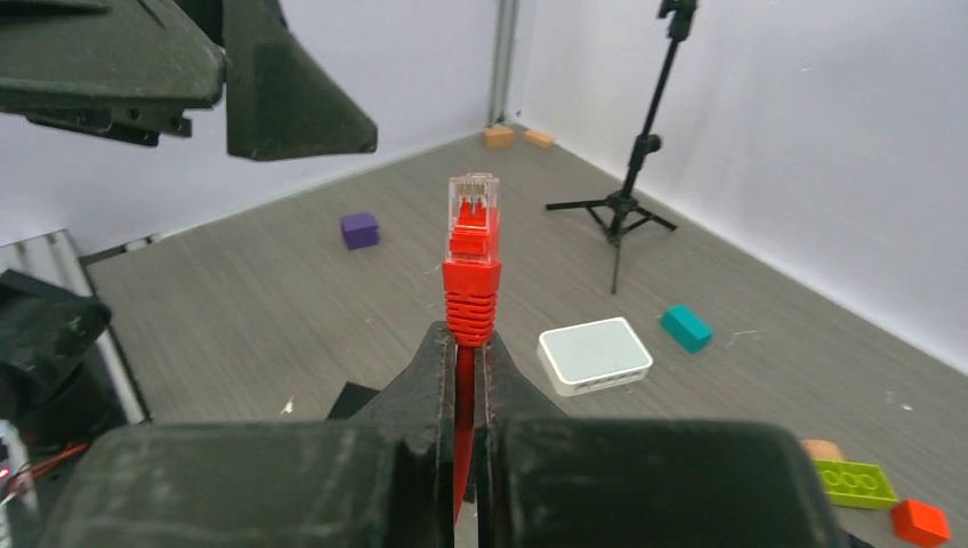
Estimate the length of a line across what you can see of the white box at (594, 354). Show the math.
Actual size ≈ 7.1 cm
Edges: (587, 324), (602, 388)
Size in the image = √((602 - 587)² + (388 - 324)²) = 66 px
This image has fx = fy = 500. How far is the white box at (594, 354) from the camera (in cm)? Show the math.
Depth = focal length · actual size / size in the image = 500 · 7.1 / 66 = 53.8 cm
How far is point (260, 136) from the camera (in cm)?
22.0
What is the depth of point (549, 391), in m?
0.493
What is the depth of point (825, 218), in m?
0.620
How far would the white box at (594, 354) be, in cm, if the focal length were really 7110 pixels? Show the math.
Depth = focal length · actual size / size in the image = 7110 · 7.1 / 66 = 764.9 cm
